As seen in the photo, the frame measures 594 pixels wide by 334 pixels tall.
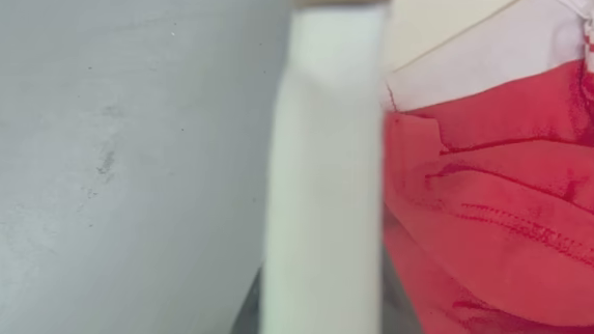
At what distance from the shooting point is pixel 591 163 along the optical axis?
195 mm

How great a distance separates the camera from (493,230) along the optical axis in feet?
0.630

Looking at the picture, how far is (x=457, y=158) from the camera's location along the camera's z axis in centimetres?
20.6

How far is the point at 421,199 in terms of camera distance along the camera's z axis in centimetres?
20.3

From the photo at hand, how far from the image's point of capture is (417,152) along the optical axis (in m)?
0.210

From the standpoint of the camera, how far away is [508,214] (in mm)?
191

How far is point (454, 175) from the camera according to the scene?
0.200 meters
